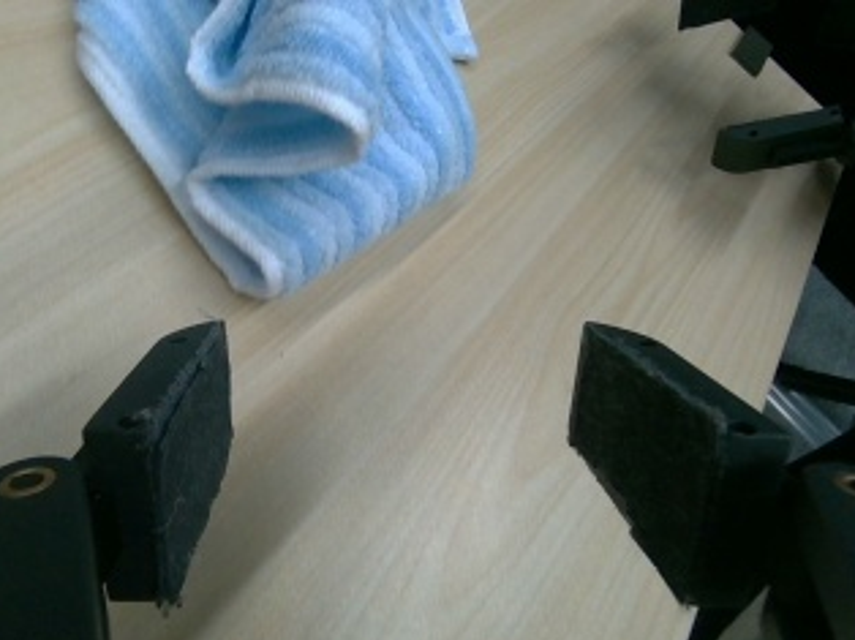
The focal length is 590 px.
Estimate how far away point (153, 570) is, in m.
0.070
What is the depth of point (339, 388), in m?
0.162
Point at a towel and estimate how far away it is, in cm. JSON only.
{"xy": [298, 162], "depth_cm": 13.9}
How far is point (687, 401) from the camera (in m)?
0.073
